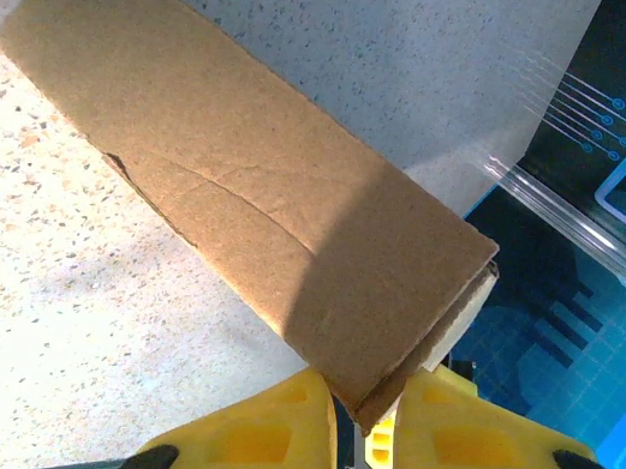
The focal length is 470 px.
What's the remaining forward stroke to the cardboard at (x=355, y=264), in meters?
0.013 m
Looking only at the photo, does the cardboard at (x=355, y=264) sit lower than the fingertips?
no
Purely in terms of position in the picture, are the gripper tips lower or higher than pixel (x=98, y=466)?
higher
